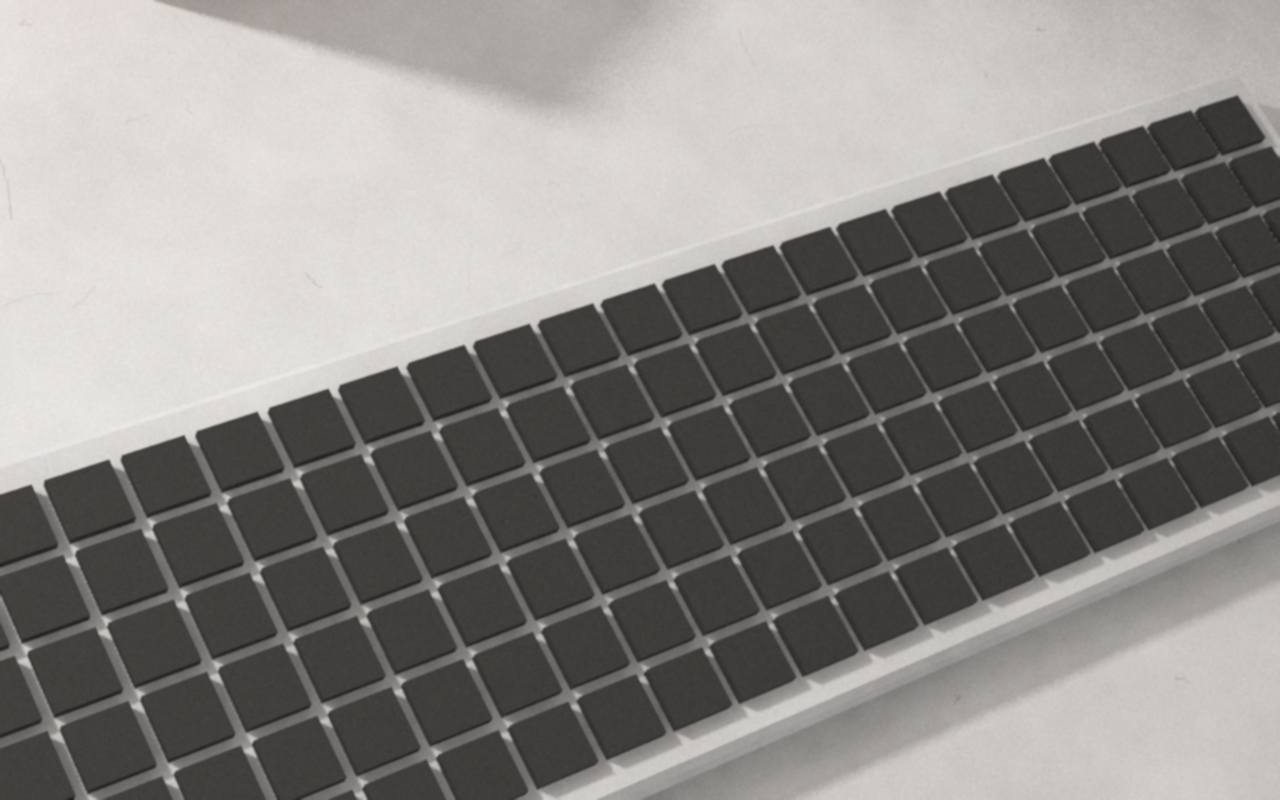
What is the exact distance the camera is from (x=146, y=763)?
0.541 metres

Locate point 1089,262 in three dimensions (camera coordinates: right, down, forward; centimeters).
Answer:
(12.6, -3.9, 68.8)

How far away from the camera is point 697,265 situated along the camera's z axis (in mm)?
651

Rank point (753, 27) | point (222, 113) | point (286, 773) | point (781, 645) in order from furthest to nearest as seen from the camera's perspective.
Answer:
point (753, 27) > point (222, 113) > point (781, 645) > point (286, 773)

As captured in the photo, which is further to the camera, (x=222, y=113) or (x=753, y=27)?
(x=753, y=27)

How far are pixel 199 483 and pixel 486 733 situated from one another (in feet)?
0.294

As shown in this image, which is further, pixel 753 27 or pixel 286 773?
pixel 753 27

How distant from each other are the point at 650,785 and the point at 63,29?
25.2 centimetres

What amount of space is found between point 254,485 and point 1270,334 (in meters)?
0.297

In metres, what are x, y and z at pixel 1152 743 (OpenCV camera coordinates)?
(0.134, 0.090, 0.640)

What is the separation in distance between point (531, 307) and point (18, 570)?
0.150 metres

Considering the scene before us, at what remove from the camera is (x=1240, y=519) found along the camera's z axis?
0.665m

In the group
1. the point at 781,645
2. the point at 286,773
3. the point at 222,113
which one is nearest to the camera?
the point at 286,773

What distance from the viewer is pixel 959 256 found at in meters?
0.675

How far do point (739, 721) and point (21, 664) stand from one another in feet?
0.556

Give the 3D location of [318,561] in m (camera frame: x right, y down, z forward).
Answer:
(-0.076, 0.038, 0.576)

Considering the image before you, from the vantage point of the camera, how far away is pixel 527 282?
2.132 ft

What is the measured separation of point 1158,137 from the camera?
0.719 m

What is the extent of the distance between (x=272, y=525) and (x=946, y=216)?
216 mm

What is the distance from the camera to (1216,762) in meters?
0.643

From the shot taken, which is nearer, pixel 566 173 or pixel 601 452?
pixel 601 452

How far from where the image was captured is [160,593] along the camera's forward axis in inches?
22.13

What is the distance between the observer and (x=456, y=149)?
663 millimetres
